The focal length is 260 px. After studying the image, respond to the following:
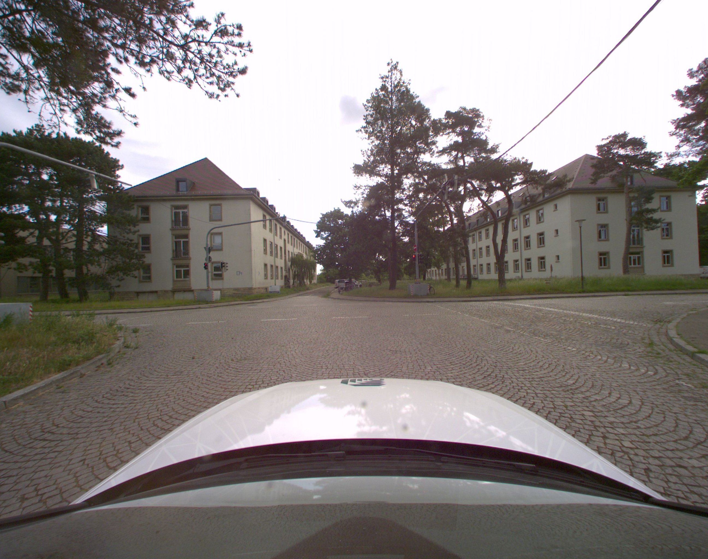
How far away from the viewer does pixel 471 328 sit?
26.7 feet

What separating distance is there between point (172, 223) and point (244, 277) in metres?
10.5

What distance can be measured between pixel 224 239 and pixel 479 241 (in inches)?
1945

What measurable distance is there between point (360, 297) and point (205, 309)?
12057mm

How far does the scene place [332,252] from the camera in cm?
3941

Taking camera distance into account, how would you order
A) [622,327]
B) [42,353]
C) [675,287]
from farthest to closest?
[675,287], [622,327], [42,353]

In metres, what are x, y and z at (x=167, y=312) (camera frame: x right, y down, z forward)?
(-12.50, 2.21, 17.28)

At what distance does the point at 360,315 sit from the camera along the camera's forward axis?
11.4m

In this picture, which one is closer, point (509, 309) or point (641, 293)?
point (509, 309)

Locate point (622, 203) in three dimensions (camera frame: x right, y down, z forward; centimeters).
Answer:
(3360, -936, 3373)

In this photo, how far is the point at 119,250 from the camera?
25579 millimetres

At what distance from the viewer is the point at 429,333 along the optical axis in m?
7.44

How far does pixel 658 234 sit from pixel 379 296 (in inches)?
1532

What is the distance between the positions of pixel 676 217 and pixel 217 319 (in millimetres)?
52879

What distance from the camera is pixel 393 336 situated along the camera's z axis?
23.4 ft

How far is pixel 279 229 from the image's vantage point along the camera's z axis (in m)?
45.1

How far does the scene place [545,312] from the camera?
10.9 metres

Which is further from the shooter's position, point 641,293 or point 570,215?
point 570,215

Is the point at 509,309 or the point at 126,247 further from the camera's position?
the point at 126,247

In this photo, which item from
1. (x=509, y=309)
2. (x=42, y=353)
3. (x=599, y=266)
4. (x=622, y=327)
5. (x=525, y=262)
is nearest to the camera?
(x=42, y=353)

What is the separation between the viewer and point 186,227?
31.7 m

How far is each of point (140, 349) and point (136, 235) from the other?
32688mm

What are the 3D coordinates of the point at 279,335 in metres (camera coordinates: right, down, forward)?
(-2.34, 1.66, 7.79)
